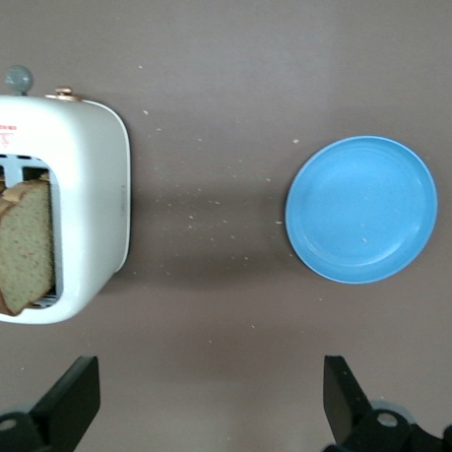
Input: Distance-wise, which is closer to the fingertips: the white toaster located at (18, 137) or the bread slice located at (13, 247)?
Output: the bread slice
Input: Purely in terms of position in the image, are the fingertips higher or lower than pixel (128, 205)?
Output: lower
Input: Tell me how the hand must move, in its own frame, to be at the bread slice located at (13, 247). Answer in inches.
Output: left 6.8 inches / up 1.0 inches / forward 5.9 inches
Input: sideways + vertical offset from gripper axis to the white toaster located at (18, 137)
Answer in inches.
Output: left 7.2 inches / up 4.7 inches
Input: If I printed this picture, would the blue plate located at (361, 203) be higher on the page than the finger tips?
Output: yes
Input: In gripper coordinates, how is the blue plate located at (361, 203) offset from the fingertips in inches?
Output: right 7.0 inches / up 2.1 inches / forward 14.0 inches
